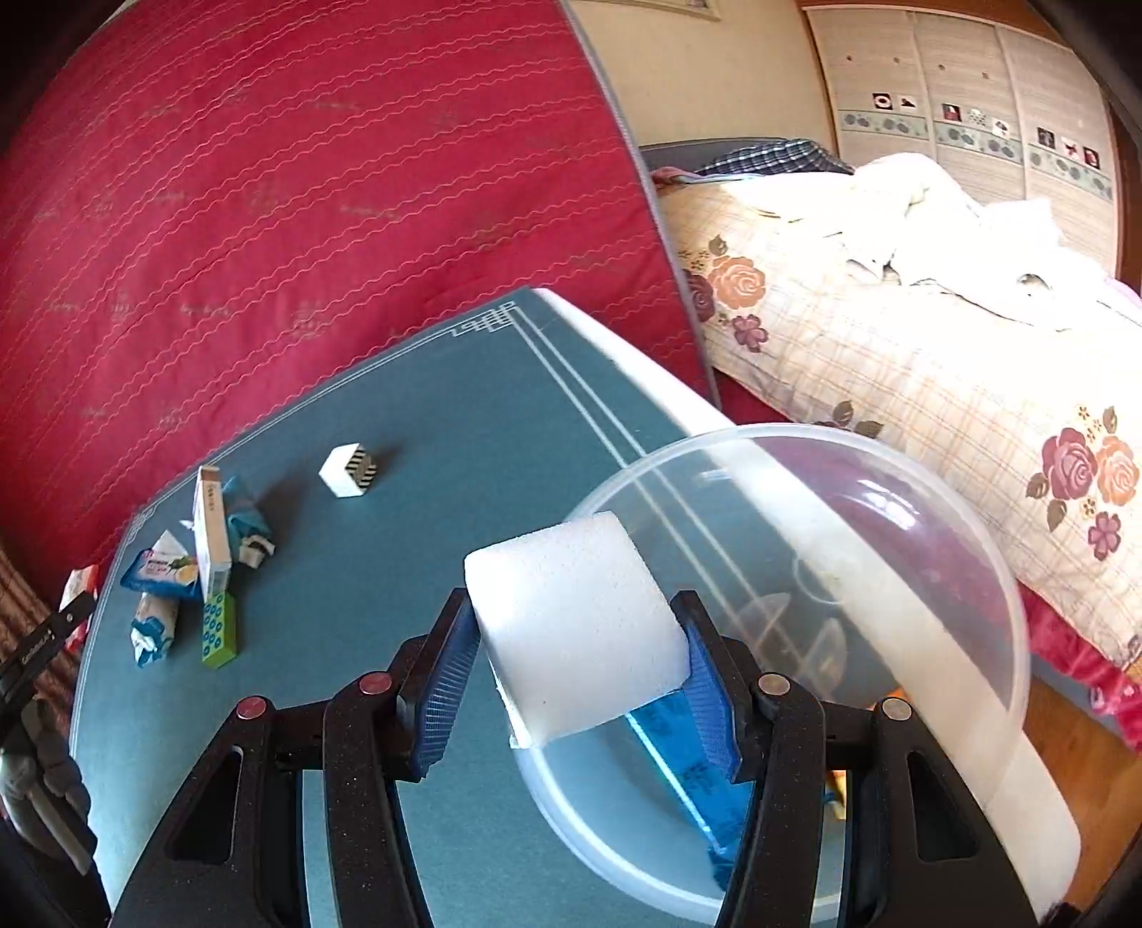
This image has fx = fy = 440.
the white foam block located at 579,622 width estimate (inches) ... 2
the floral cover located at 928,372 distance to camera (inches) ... 23
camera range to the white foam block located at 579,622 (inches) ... 4
